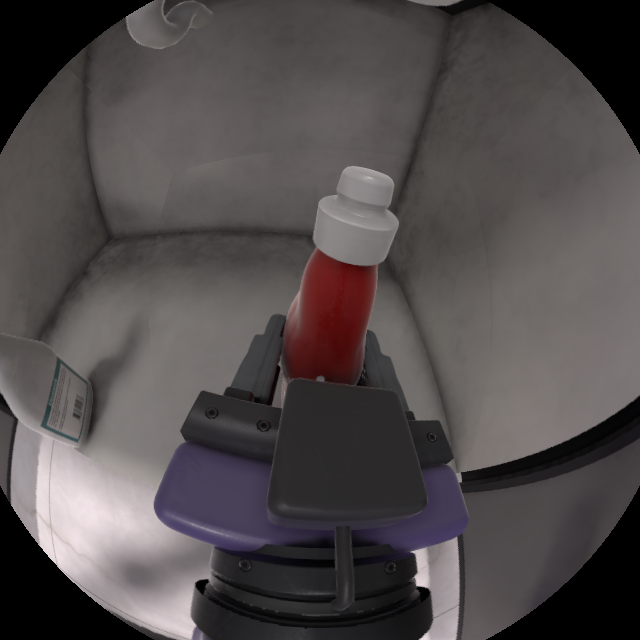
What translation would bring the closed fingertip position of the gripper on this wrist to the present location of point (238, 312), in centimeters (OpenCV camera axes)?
(-12.6, -2.5, 15.9)

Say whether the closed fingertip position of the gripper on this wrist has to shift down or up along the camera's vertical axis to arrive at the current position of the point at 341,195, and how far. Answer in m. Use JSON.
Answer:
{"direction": "up", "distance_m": 0.054}

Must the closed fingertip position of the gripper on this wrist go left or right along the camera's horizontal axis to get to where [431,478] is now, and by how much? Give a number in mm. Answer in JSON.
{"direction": "right", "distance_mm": 35}

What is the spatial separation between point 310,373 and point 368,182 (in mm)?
83

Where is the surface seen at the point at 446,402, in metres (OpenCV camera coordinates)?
(0.183, 0.119, 0.261)

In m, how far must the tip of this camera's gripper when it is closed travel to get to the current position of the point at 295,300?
0.046

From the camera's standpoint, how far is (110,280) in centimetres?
30.8

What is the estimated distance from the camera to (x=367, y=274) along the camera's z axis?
0.081m

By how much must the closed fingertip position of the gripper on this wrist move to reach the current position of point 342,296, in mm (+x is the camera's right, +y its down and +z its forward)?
(8, -22, -75)

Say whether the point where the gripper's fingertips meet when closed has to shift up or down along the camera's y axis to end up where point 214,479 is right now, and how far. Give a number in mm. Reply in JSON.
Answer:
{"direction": "down", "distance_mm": 28}

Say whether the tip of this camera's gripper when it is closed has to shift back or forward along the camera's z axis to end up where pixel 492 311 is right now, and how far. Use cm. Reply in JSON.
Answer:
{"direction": "forward", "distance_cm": 3.9}

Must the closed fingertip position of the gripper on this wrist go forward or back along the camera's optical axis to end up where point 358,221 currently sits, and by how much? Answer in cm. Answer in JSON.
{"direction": "back", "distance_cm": 9.6}

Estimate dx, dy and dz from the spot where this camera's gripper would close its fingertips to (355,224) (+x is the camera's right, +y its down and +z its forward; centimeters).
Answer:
(1.0, -4.3, -9.6)

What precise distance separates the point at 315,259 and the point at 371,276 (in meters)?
0.023

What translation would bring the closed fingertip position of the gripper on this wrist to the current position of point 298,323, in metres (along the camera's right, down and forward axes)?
(-0.011, -0.012, -0.056)

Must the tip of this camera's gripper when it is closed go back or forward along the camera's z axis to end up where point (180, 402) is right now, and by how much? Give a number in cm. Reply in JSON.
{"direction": "forward", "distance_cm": 5.7}

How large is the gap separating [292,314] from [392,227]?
0.072m

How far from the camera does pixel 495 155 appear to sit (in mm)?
151

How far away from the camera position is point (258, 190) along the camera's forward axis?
396 mm

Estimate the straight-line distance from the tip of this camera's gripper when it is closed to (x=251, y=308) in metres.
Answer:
0.202
